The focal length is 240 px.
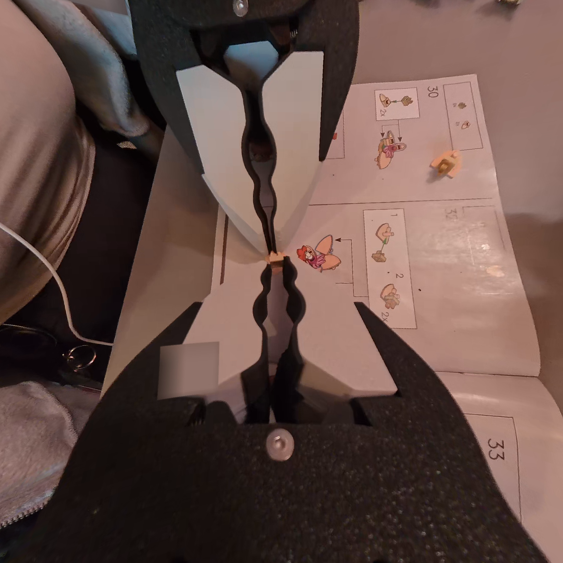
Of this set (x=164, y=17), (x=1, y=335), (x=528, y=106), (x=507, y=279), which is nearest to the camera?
(x=164, y=17)

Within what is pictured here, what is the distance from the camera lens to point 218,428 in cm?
5.2

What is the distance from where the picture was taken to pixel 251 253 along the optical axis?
0.507 feet

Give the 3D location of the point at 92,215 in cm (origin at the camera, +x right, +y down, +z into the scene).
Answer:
(-18.2, -6.3, 22.7)

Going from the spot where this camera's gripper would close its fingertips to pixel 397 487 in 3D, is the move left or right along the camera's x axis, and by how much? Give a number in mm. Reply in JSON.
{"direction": "right", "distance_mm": 23}

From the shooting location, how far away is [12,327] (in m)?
0.20

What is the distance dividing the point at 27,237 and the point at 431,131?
30.0cm

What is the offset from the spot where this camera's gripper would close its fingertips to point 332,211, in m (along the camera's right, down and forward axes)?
(0.035, -0.035, 0.012)

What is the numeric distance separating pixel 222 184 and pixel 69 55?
0.23 m

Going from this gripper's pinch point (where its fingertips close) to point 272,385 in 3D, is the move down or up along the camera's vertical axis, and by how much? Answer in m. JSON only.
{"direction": "down", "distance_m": 0.069}

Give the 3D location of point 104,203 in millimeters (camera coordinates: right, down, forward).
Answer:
(-175, -78, 234)

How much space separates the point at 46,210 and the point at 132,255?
0.07 m

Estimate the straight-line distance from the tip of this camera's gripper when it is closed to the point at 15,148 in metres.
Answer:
0.19

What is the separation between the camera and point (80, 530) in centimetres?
3.9

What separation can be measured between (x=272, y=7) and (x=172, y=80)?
4.8 centimetres

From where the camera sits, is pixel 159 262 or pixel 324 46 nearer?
pixel 324 46

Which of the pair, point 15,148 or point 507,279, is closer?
point 507,279

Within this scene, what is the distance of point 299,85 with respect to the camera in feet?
0.33

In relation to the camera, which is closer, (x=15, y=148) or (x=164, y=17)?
(x=164, y=17)

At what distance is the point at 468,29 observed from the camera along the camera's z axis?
17.7 cm

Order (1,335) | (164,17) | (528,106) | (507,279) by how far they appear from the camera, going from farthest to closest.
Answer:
(1,335)
(528,106)
(507,279)
(164,17)

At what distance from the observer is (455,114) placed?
0.16 m

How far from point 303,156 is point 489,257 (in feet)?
0.40

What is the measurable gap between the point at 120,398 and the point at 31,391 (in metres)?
0.25

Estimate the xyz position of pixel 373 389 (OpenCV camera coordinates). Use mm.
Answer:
(25, 29, 64)

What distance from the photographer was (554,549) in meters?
0.10

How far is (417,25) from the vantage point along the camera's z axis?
7.23 inches
